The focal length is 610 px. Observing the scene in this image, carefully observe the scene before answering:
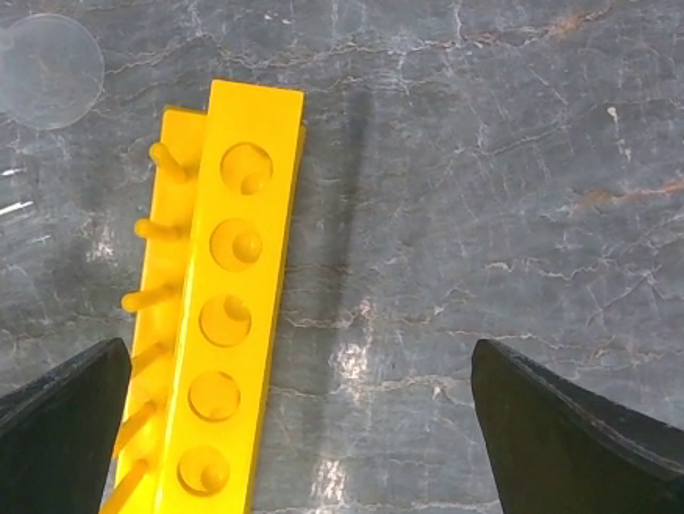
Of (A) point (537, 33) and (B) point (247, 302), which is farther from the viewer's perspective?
(A) point (537, 33)

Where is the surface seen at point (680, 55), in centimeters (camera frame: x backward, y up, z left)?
(-36.0, 11.5, -19.3)

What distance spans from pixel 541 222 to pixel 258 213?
0.180 meters

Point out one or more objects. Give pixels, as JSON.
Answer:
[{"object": "clear funnel", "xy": [44, 66]}]

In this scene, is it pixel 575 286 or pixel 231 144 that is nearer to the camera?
pixel 231 144

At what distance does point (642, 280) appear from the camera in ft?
1.178

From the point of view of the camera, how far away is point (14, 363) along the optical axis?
0.330 meters

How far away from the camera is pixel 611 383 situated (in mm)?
358

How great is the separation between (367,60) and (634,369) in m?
0.234

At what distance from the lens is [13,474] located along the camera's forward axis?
0.088 m

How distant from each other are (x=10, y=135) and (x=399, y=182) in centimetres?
21.9

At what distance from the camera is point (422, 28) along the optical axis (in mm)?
348

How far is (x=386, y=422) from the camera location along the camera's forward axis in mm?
347

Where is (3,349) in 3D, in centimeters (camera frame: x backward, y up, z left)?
(-33.0, -5.2, 19.0)

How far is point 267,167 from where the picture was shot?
254 mm

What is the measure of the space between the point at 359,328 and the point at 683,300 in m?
0.188

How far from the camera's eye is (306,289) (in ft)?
1.126

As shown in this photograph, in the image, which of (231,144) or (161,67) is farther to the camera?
(161,67)
